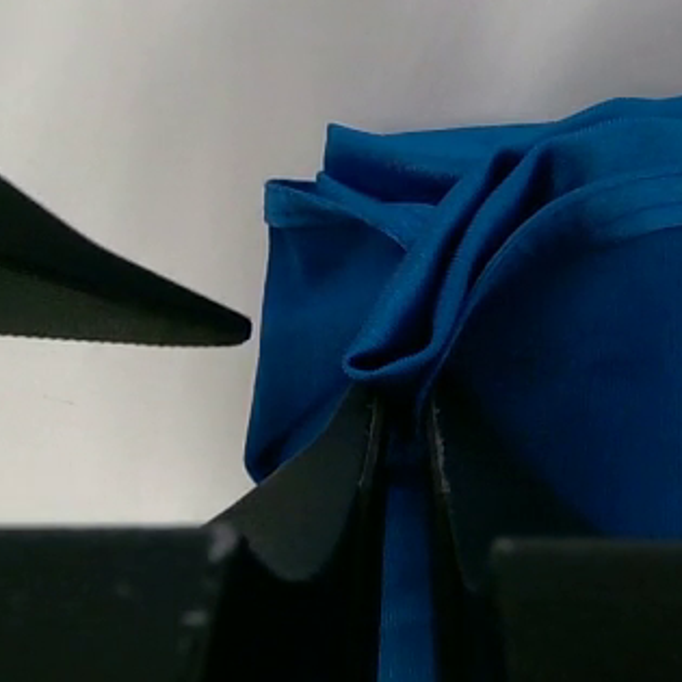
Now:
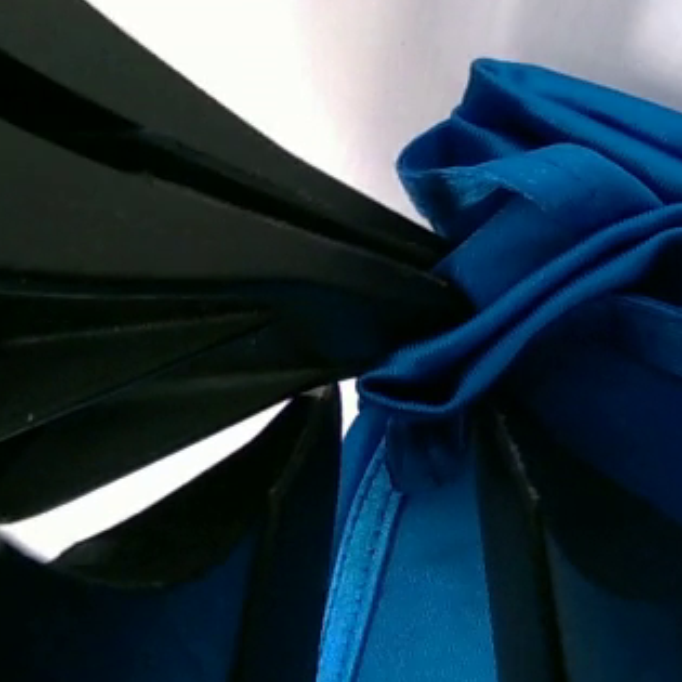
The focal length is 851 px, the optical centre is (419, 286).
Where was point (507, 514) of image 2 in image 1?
on the gripper
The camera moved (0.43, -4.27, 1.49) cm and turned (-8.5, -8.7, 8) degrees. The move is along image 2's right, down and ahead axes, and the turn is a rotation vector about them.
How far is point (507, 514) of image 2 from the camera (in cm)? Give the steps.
Same point in image 1: it moves with the camera, so can't triangulate
Estimated depth ≈ 9.6 cm
